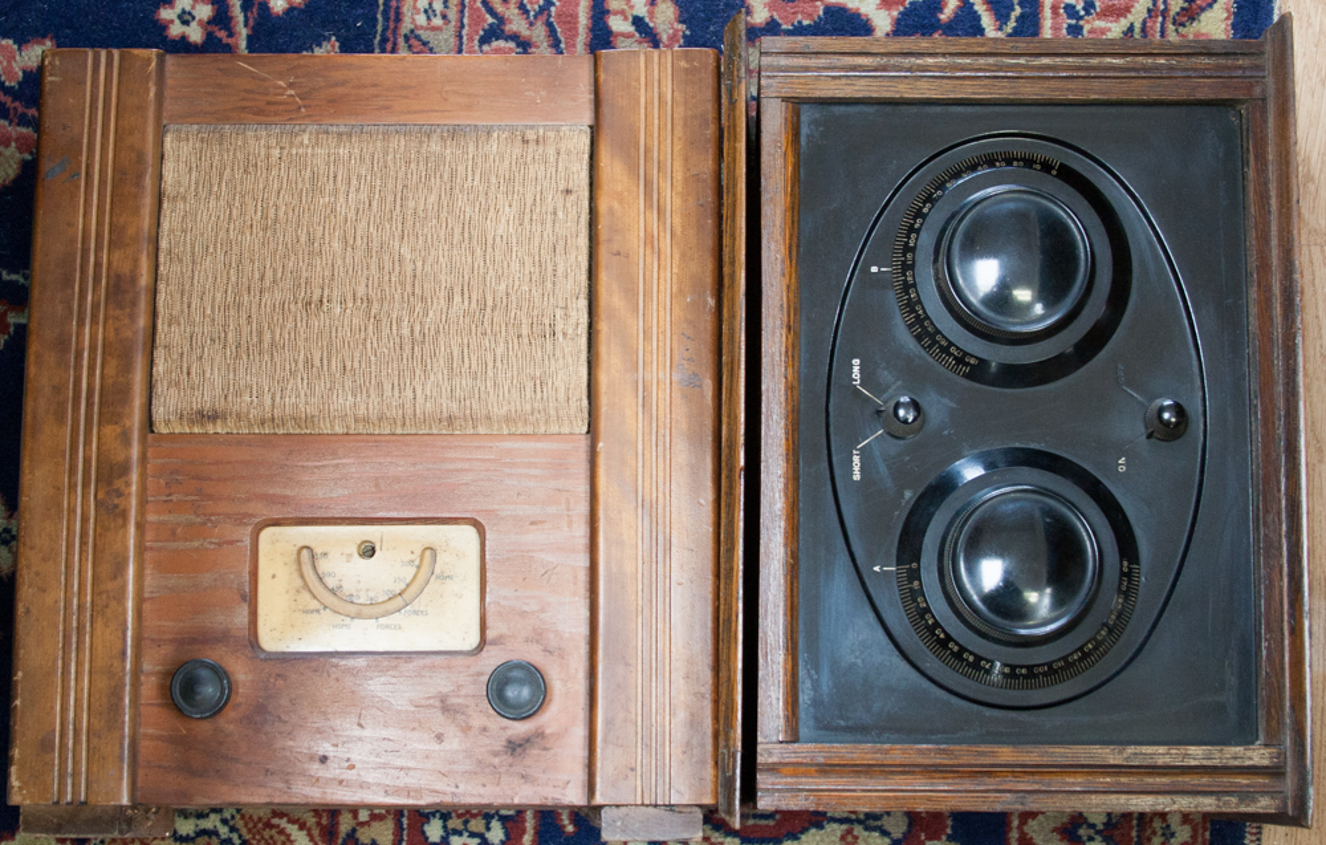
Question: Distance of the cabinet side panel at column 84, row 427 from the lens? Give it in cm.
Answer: Estimated at 55.9 centimeters.

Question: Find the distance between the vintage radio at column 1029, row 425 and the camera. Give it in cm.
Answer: It's 54.1 centimeters away.

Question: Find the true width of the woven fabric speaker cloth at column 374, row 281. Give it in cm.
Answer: I'd say 20.0 centimeters.

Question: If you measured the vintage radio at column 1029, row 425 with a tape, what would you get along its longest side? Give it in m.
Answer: I'd say 0.341 meters.

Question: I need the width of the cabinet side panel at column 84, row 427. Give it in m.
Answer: Best guess: 0.055 meters.

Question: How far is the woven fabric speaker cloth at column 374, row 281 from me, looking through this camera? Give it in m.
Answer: Roughly 0.560 meters.

